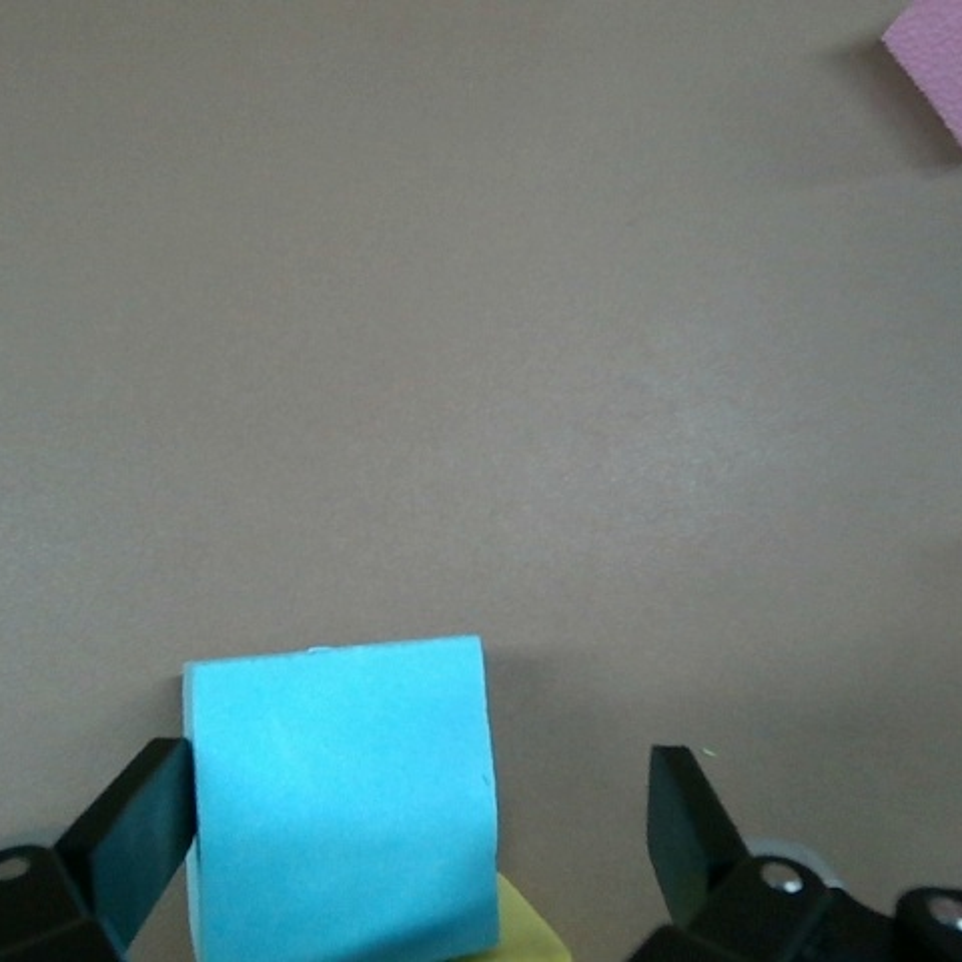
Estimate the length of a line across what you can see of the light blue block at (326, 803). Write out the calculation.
Real size ~ 5.6 cm
Edges: (199, 807), (494, 798)
Size in the image = sqrt((494 - 199)**2 + (807 - 798)**2) = 295 px
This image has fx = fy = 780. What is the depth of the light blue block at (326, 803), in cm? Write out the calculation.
Distance from the camera = focal length * real size / size in the image = 780 * 5.6 / 295 = 14.8 cm
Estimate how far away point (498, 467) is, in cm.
23.3
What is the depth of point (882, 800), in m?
0.230
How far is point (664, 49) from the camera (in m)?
0.277
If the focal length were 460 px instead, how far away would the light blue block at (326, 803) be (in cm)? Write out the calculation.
Distance from the camera = focal length * real size / size in the image = 460 * 5.6 / 295 = 8.7 cm
